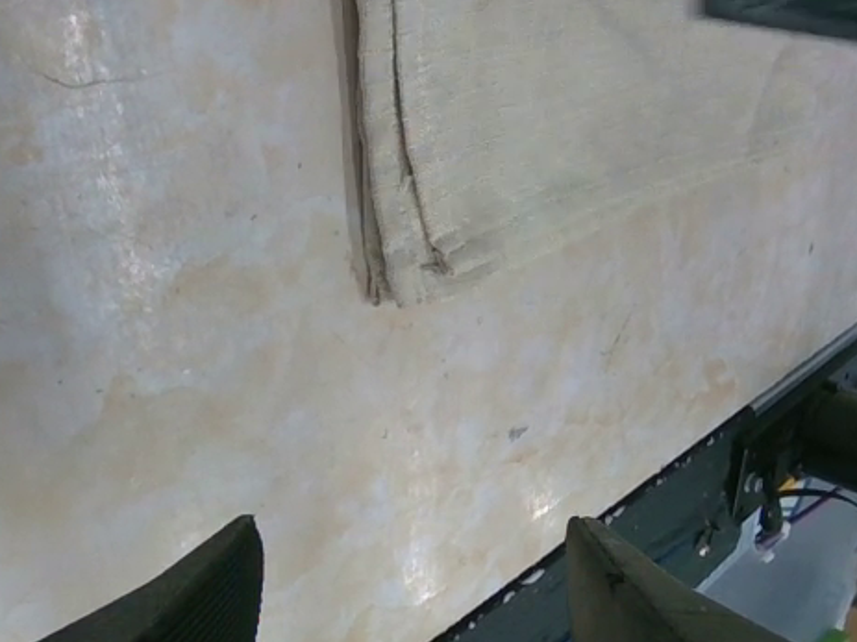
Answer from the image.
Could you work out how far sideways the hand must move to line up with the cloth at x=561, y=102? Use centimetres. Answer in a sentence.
My estimate is 4.8 cm to the right.
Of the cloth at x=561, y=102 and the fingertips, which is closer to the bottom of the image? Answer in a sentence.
The fingertips are closer to the bottom edge than the cloth at x=561, y=102.
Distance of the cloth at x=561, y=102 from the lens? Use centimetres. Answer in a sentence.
I'd estimate 26.5 cm.
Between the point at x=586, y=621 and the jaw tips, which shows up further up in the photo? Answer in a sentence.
In the photo, the jaw tips appear further up.
